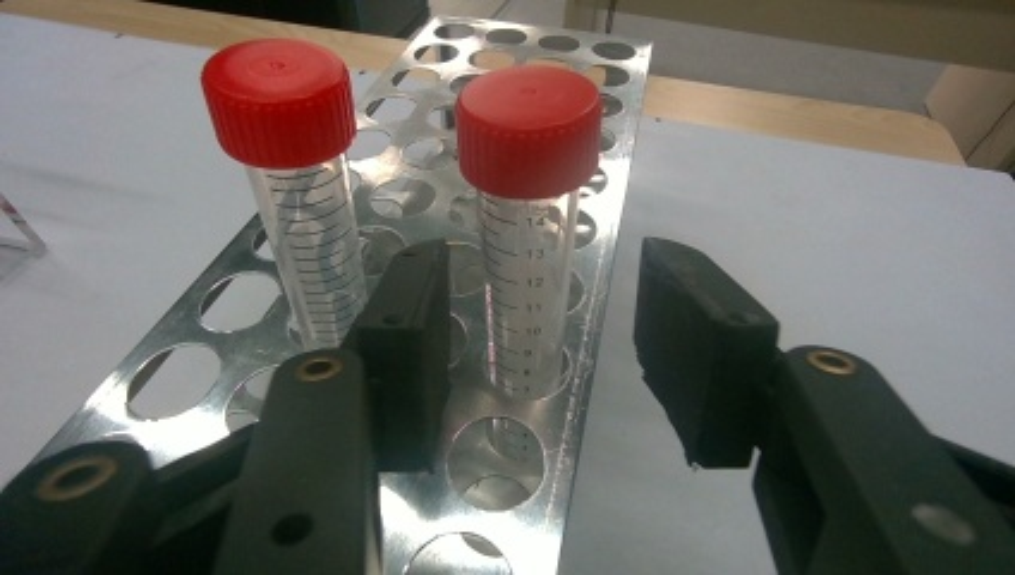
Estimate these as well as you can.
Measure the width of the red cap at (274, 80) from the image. 0.8 inches
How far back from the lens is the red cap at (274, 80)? 2.9 inches
